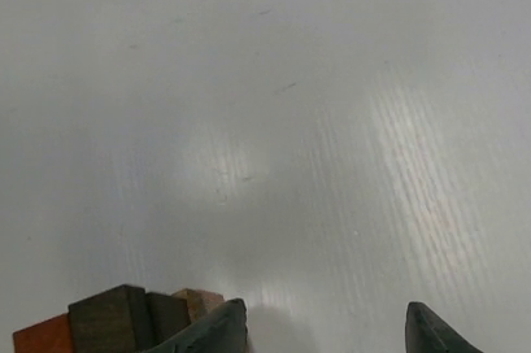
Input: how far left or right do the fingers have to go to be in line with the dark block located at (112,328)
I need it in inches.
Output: The lateral move that lines the hand up with the dark block located at (112,328) is 3.5 in left.
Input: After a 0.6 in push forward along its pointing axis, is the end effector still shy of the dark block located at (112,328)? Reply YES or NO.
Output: YES.
